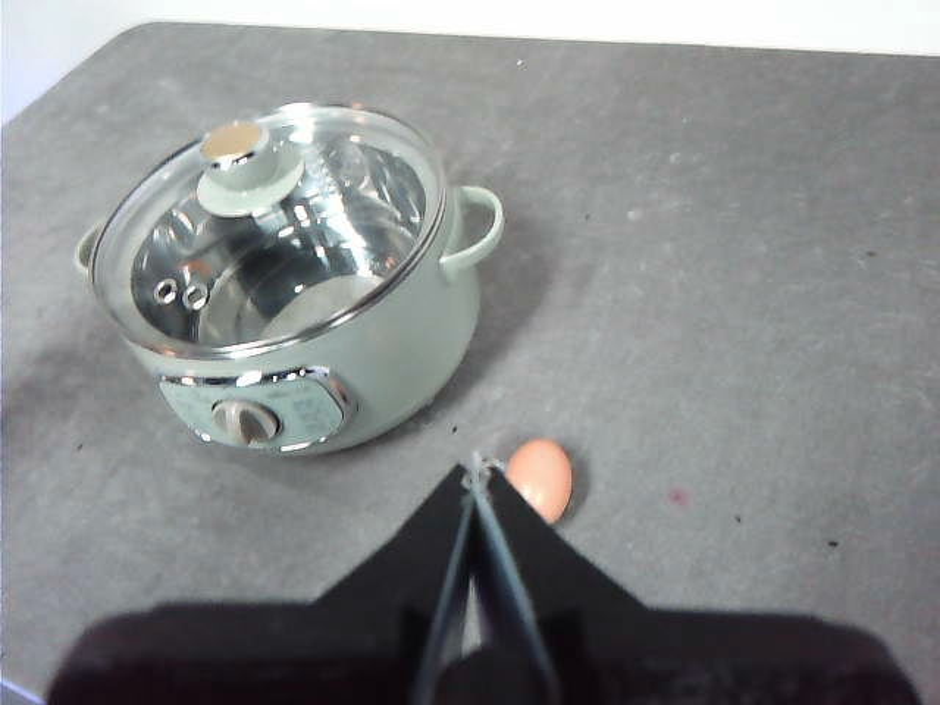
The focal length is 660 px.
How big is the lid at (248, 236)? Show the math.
Actual size ≈ 23.5 cm
Opposite edges: (94, 288), (441, 173)
Apparent size = √((441 − 94)² + (288 − 173)²) = 366 px
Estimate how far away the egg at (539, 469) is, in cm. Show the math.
Actual size ≈ 4.4 cm
Opposite edges: (518, 449), (569, 499)
Apparent size = √((569 − 518)² + (499 − 449)²) = 71 px
Depth = focal length × actual size ÷ apparent size = 660 × 4.4 ÷ 71 = 40.9 cm
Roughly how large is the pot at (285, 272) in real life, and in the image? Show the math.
Actual size ≈ 21.8 cm
Opposite edges: (154, 379), (444, 180)
Apparent size = √((444 − 154)² + (379 − 180)²) = 352 px
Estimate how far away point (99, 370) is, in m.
0.56
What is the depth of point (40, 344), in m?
0.59
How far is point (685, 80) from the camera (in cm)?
67.2
